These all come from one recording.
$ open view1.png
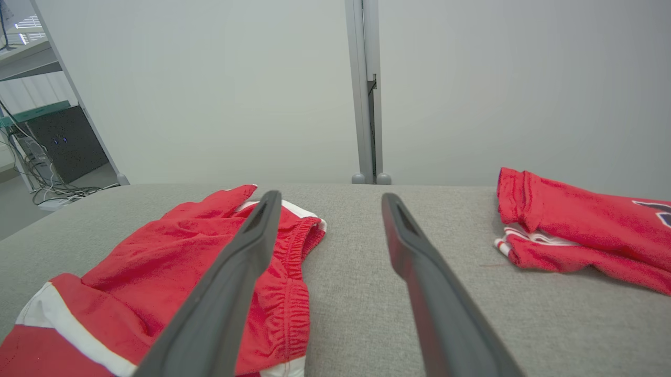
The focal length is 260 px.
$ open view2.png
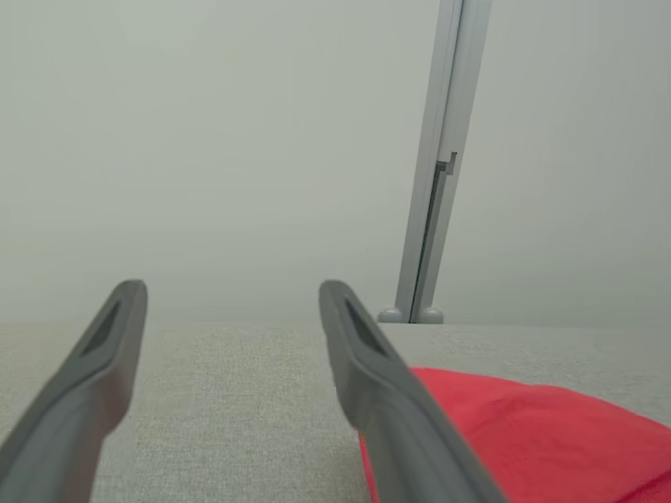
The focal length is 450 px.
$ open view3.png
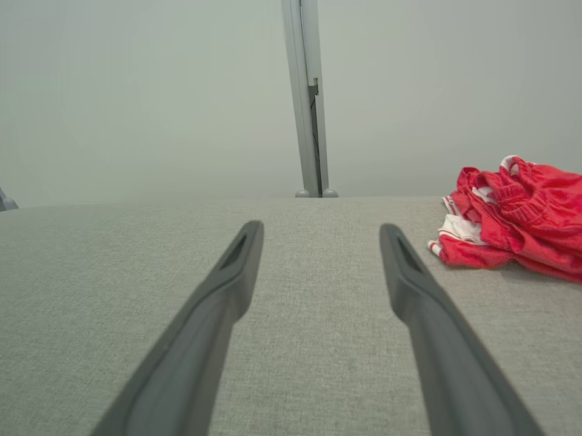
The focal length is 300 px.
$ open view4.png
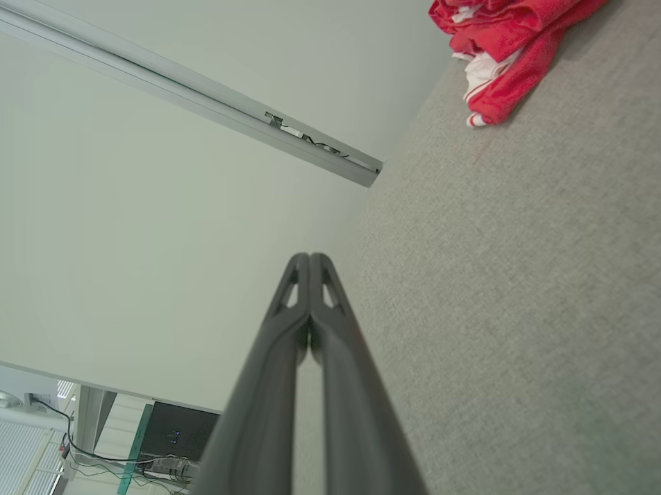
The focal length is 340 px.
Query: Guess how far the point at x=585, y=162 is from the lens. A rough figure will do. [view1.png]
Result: 564 millimeters.
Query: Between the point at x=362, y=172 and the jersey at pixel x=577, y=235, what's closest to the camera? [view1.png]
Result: The jersey at pixel x=577, y=235.
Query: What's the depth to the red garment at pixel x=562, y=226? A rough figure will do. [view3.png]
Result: 216 millimeters.
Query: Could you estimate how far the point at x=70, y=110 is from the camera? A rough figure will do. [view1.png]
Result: 1613 millimeters.
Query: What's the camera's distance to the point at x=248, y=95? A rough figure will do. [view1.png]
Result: 700 millimeters.
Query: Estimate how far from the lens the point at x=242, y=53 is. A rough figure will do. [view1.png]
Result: 652 millimeters.
